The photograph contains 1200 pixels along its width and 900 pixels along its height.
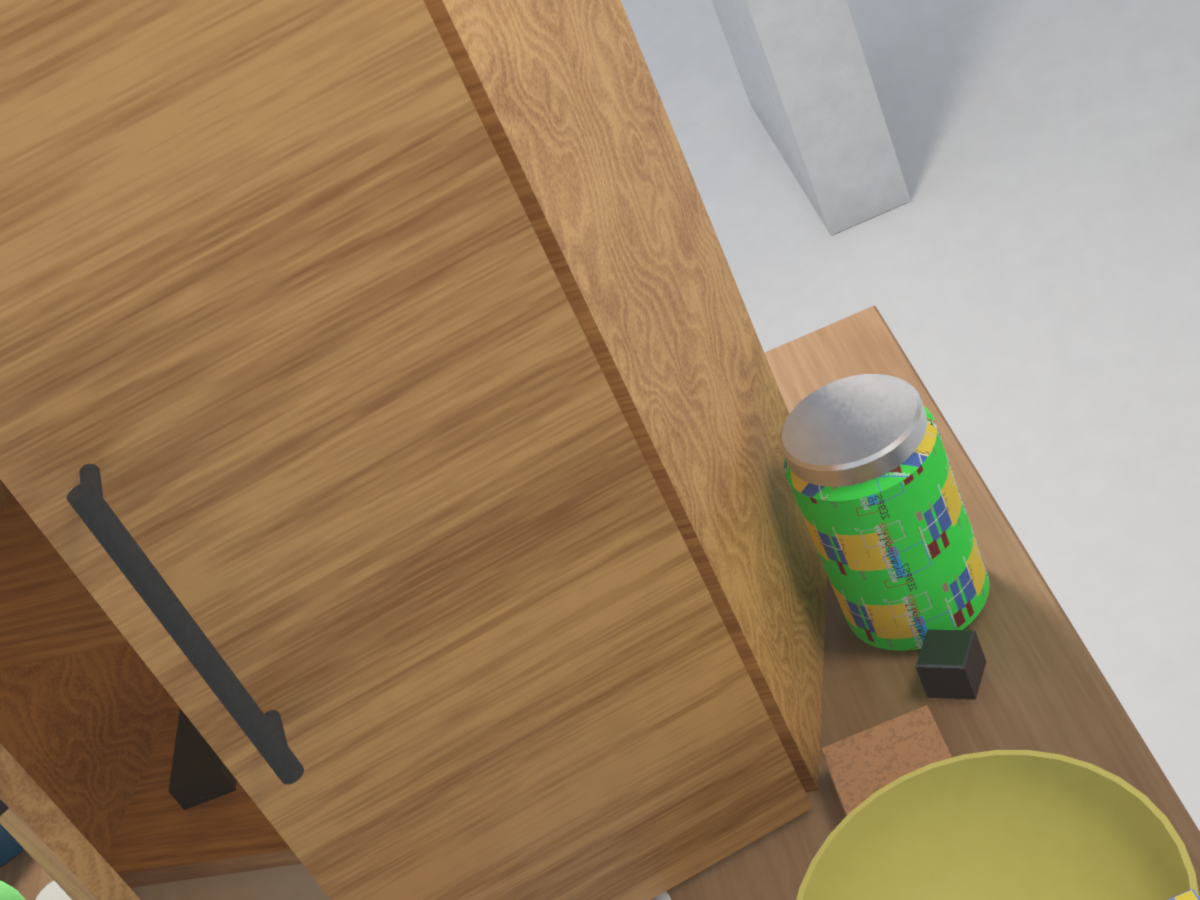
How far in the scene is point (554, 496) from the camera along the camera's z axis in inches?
28.27

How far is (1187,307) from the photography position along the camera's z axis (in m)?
2.56

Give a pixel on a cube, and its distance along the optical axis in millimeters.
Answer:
(951,664), 869 millimeters

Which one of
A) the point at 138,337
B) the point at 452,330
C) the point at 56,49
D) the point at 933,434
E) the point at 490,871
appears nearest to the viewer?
the point at 56,49

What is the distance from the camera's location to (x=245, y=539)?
68.0 centimetres

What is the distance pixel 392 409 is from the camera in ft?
2.21

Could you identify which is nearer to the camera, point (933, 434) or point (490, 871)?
point (490, 871)

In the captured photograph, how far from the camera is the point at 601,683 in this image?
2.547 ft

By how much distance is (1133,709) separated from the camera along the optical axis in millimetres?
2019

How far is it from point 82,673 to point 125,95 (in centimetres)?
56.1

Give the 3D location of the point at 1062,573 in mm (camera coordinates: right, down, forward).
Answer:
(628, 168, 2236)

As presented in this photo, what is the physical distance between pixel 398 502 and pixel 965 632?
0.35 m

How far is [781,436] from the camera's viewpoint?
0.88m

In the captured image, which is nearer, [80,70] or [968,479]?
[80,70]

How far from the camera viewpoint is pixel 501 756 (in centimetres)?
77.8

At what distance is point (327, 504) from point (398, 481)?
0.03 m

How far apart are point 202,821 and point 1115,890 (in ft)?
1.82

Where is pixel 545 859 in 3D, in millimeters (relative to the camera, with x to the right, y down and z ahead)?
(-27, 204, 819)
